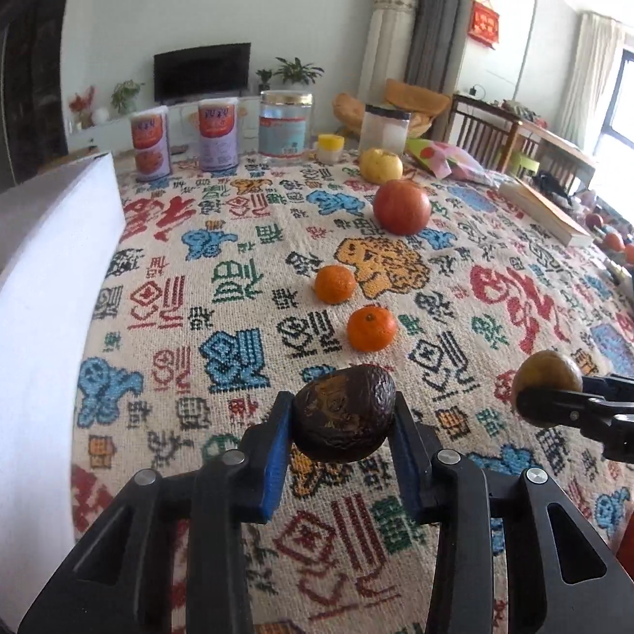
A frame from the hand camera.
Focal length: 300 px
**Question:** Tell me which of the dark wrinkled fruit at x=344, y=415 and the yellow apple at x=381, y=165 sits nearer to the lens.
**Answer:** dark wrinkled fruit

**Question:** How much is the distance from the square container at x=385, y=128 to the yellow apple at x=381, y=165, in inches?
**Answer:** 4.3

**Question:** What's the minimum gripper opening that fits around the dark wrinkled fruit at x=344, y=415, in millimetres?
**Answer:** 37

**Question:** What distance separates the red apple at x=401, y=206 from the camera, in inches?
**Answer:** 11.9

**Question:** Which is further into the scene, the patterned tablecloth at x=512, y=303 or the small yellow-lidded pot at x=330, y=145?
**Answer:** small yellow-lidded pot

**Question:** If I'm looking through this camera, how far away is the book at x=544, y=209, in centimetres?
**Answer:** 45.4

